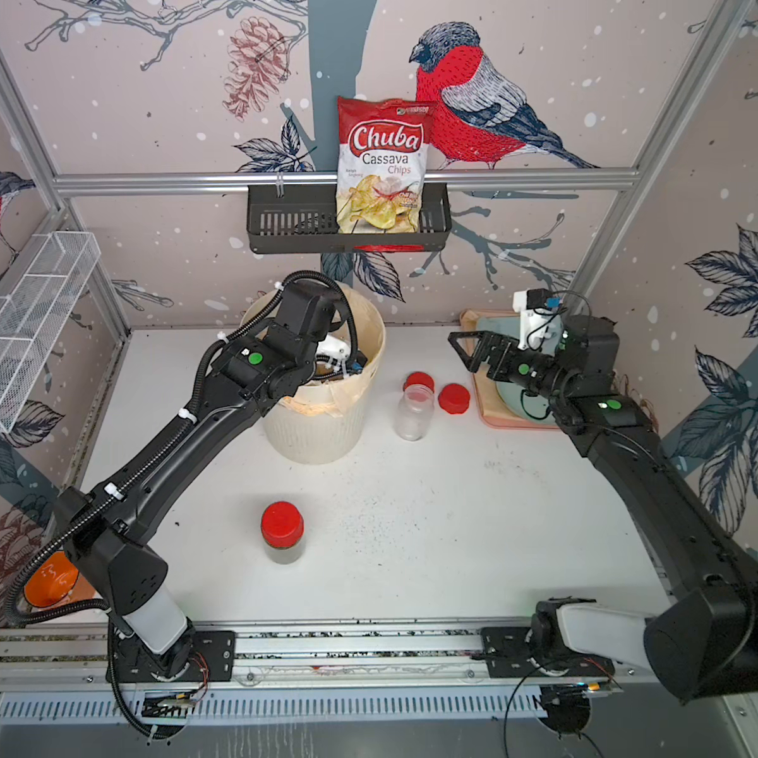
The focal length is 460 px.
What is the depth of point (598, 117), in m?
0.89
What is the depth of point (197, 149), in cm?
92.7
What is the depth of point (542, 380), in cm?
64.6
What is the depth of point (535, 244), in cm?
111.2
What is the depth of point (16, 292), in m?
0.80
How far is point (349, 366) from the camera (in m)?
0.67
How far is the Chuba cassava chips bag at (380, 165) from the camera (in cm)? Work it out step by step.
Actual span: about 17.1 cm
Endpoints: (336, 165), (425, 165)
Span in the image = 425 - 336 = 89 px
Distance from the camera = focal length * actual span / span in the image = 460 * 17.1 / 89 = 88.4 cm
